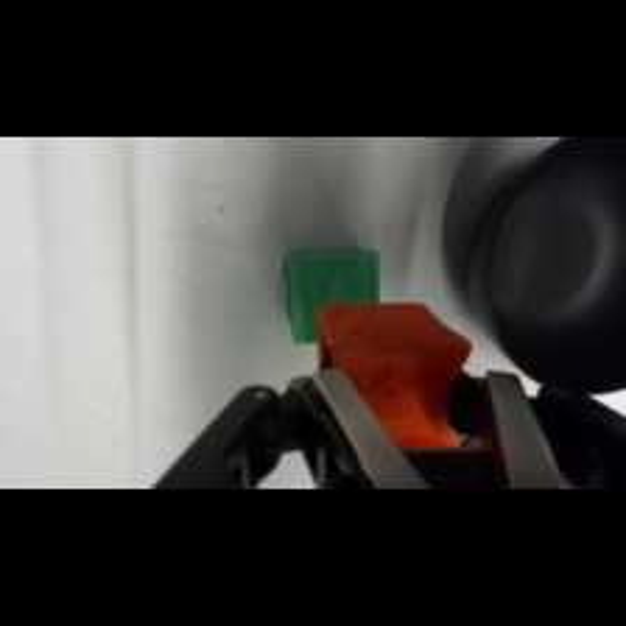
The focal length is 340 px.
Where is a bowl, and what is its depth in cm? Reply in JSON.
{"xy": [537, 258], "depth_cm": 27.0}
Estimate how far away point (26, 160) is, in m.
0.221
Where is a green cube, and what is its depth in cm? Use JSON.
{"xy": [331, 286], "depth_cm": 20.6}
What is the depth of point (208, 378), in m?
0.265
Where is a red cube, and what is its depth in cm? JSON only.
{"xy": [389, 367], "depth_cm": 12.6}
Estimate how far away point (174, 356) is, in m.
0.258
